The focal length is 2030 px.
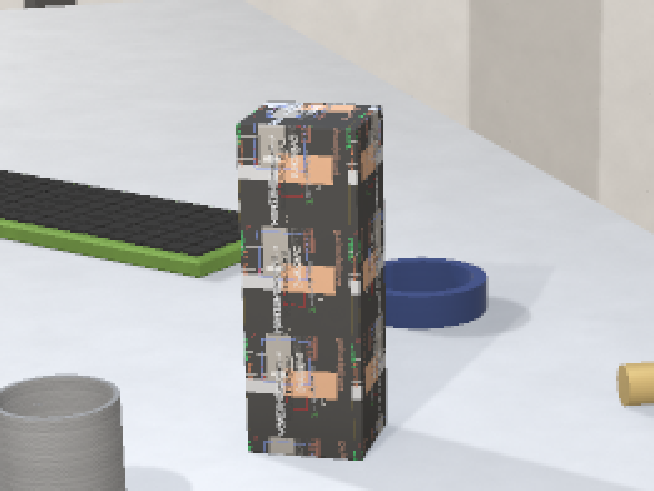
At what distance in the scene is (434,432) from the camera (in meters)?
1.231

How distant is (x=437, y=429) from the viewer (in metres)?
1.235

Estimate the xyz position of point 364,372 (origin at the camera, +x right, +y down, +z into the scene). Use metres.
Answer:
(0.022, 0.074, 1.181)

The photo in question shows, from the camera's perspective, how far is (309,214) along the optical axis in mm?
1154

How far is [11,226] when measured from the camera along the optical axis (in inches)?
65.02

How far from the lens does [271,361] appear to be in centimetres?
118.5

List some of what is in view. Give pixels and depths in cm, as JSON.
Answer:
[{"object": "box", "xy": [314, 279], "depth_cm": 116.4}, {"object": "keyboard", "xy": [43, 214], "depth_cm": 167.0}]

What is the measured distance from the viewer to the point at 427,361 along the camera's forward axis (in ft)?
4.440

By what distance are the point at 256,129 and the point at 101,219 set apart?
52.5 cm

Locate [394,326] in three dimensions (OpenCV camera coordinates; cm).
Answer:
(4.8, 5.7, 142.4)

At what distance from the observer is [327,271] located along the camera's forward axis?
45.69 inches

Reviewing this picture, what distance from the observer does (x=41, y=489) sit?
3.356ft
